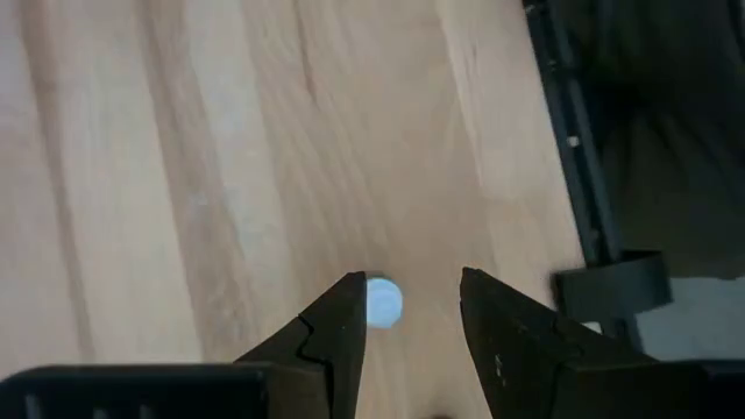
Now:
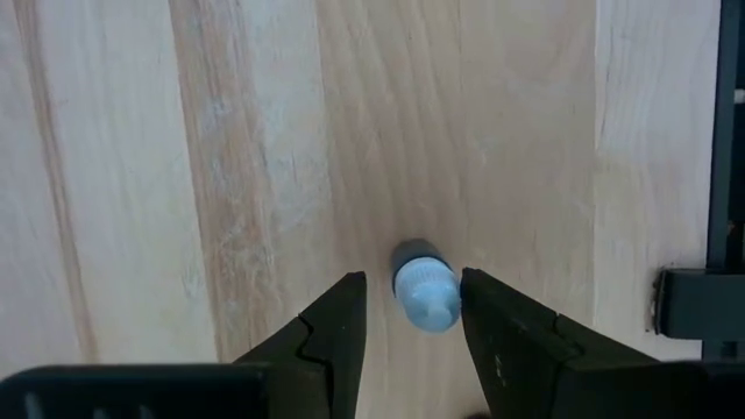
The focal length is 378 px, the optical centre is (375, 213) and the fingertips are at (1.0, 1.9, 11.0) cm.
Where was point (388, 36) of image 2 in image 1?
[318, 136]
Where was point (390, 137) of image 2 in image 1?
[329, 203]
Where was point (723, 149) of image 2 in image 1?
[572, 178]
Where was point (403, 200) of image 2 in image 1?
[345, 250]
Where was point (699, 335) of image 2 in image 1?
[593, 319]
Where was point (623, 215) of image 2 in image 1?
[513, 238]
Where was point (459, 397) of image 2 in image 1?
[414, 397]
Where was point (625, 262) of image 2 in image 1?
[525, 273]
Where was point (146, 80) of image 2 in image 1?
[142, 186]
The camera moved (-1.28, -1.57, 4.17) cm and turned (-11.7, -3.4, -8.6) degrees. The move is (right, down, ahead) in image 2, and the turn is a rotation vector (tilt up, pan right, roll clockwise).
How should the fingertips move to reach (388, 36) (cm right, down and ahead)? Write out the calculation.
Match in image 1: (318, 136)
Lens distortion: small
Corrected for the turn = (318, 136) rotated by (11.7, 3.4, 8.6) degrees = (357, 45)
Disparity in x = 357 - 388 = -31 px
Pixels from centre = 357 - 375 = -18 px
Depth = (focal length * move right - pixels from centre * move ahead) / disparity = (378 * (-1.28) - (-18) * 4.17) / (-31) = (-483.84 - (-75.06)) / (-31) = -408.78 / (-31) = 13.2 cm
Right of the camera = (x - centre x) * depth / focal length = (388 - 375) * 13.2 / 378 = 0.5 cm
Down from the camera = (y - centre y) * depth / focal length = (36 - 213) * 13.2 / 378 = -6.2 cm
From the fingertips = (right, down, depth) - fingertips = (0.5, -6.2, 13.2) - (1.0, 1.9, 11.0) = (-0.5, -8.1, 2.2) cm
Would closing now pinch that exact spot? no
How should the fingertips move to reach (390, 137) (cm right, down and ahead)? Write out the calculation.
Match in image 1: (329, 203)
Lens distortion: small
Corrected for the turn = (329, 203) rotated by (11.7, 3.4, 8.6) degrees = (359, 119)
Disparity in x = 359 - 390 = -31 px
Pixels from centre = 359 - 375 = -16 px
Depth = (focal length * move right - pixels from centre * move ahead) / disparity = (378 * (-1.28) - (-16) * 4.17) / (-31) = (-483.84 - (-66.72)) / (-31) = -417.12 / (-31) = 13.5 cm
Right of the camera = (x - centre x) * depth / focal length = (390 - 375) * 13.5 / 378 = 0.5 cm
Down from the camera = (y - centre y) * depth / focal length = (137 - 213) * 13.5 / 378 = -2.7 cm
From the fingertips = (right, down, depth) - fingertips = (0.5, -2.7, 13.5) - (1.0, 1.9, 11.0) = (-0.5, -4.6, 2.5) cm
Would closing now pinch that exact spot? no
